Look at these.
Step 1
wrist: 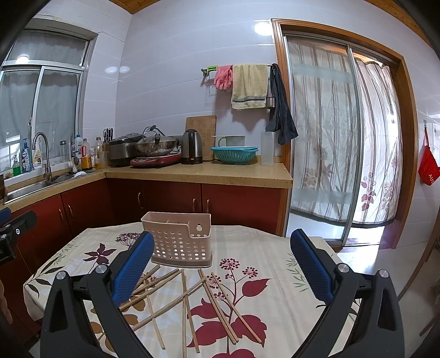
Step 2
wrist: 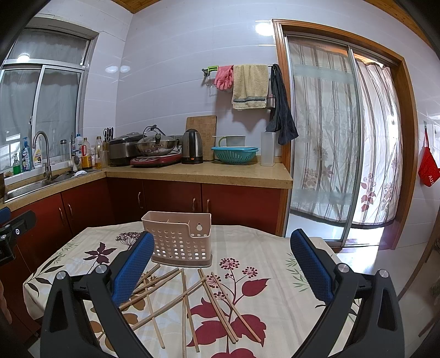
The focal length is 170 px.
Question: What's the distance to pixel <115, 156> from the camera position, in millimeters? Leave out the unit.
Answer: 1088

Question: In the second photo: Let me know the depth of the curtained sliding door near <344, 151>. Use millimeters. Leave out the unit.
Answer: 1160

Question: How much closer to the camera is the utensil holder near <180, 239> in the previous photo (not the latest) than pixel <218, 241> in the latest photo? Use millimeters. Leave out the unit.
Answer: 160

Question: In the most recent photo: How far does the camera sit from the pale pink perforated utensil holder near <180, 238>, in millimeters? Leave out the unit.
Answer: 411

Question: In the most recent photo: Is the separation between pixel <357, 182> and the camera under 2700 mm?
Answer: Yep.

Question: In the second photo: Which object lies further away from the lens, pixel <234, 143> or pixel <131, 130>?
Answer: pixel <131, 130>

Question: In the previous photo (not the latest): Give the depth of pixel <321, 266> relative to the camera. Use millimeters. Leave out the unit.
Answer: 71

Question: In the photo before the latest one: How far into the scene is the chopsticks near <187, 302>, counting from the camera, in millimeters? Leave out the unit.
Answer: 309

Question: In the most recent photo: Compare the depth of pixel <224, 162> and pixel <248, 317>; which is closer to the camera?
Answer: pixel <248, 317>

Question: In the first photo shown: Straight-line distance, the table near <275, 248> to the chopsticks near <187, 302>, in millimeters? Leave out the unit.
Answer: 333

